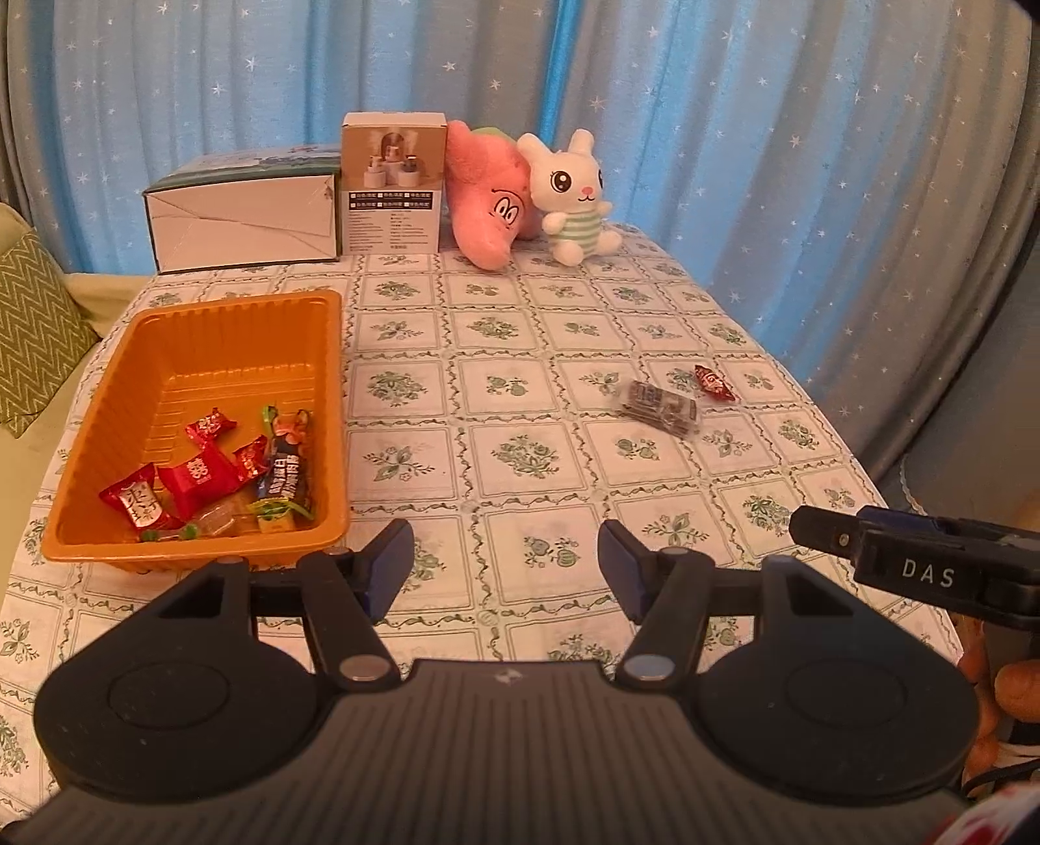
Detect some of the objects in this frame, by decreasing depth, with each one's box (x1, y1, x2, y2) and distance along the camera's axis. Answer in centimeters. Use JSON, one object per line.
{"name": "pink plush toy", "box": [445, 120, 541, 271], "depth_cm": 60.8}
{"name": "white bunny plush toy", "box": [517, 129, 622, 266], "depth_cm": 58.6}
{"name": "brown and white box", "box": [341, 112, 447, 254], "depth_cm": 54.5}
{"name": "white cardboard box", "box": [144, 145, 339, 273], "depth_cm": 51.0}
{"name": "red candy packet", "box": [694, 365, 737, 401], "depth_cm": 47.8}
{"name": "orange plastic basket", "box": [42, 291, 348, 571], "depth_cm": 39.1}
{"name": "red candy packet", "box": [185, 407, 237, 448], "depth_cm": 34.0}
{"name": "red candy packet", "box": [233, 436, 270, 485], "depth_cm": 31.7}
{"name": "black snack package", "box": [252, 406, 311, 531], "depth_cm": 30.6}
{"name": "red candy packet", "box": [157, 441, 242, 520], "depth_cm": 29.9}
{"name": "clear plastic package", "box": [141, 488, 259, 542], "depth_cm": 29.6}
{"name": "red candy packet", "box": [99, 463, 183, 534], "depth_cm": 26.0}

